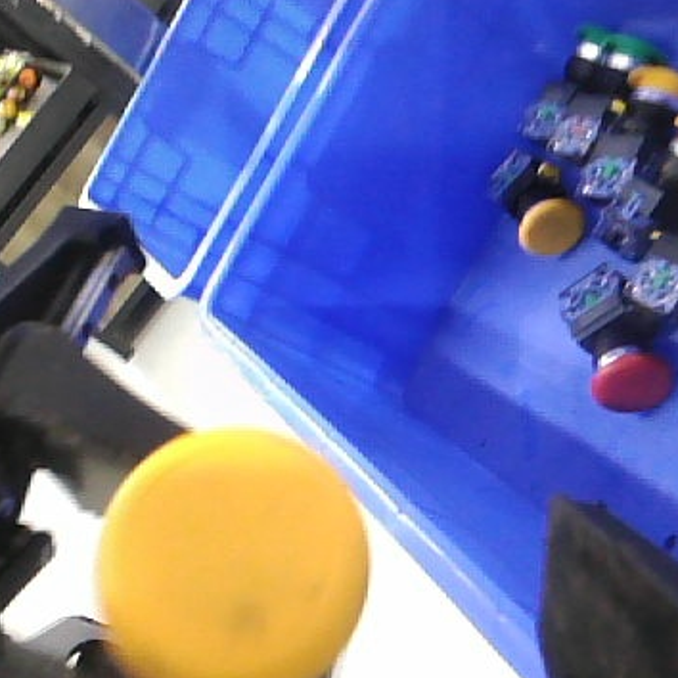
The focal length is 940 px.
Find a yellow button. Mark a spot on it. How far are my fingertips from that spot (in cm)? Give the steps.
Where the fingertips would meet: at (273, 583), depth ≈ 11.7 cm
Yellow button: at (230, 556), depth ≈ 12.8 cm
Ahead = object depth − fingertip depth = 12.8 − 11.7 = 1.1 cm
Right of the fingertips ≈ -0.5 cm
Down from the fingertips ≈ -0.1 cm
Distance = √(ahead² + right² + down²) = √(1.1² + (-0.5)² + (-0.1)²) = 1.2 cm
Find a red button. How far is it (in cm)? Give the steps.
Position in the image: (640, 380)
Edges: (632, 353), (632, 410)
Apparent size = 410 − 353 = 57 px
Real size ≈ 3.0 cm
Depth = focal length × real size / apparent size = 940 × 3.0 / 57 = 49.5 cm
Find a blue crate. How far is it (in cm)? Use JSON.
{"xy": [376, 293], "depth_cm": 62.2}
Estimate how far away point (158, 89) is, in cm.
94.8
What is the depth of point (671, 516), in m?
0.441
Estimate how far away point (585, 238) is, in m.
0.561
